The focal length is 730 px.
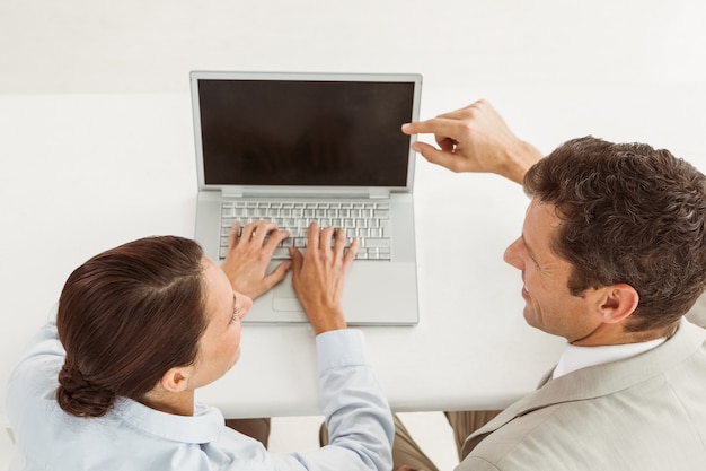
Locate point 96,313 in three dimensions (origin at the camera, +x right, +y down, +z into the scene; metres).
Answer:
(-0.31, 0.10, 0.89)

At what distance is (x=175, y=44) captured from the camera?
8.88 feet

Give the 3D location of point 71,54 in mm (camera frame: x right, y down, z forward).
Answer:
(-1034, -663, 2682)

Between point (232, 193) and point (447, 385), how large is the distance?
0.56 metres

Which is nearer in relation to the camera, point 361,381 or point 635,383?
point 635,383

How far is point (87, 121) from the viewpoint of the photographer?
1.57 metres

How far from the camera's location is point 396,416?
179 cm

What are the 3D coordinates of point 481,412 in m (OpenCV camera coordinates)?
(0.28, 0.38, 1.58)

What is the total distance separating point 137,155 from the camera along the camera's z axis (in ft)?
5.06

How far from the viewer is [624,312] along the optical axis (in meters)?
1.04

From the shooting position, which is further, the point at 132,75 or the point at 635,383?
the point at 132,75

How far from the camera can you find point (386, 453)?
1.21 m

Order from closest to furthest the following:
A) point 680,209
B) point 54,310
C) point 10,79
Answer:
point 680,209 → point 54,310 → point 10,79

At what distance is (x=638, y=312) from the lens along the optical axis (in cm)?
104

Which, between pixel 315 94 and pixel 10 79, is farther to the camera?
pixel 10 79

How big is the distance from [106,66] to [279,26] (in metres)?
0.65

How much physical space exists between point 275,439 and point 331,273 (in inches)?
33.0

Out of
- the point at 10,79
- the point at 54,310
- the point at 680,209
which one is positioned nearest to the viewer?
the point at 680,209

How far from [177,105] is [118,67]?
47.8 inches

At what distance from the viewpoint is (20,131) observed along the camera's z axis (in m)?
1.54

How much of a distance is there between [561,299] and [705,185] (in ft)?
0.88

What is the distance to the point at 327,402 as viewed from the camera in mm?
1247

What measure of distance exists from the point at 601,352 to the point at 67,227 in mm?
1010
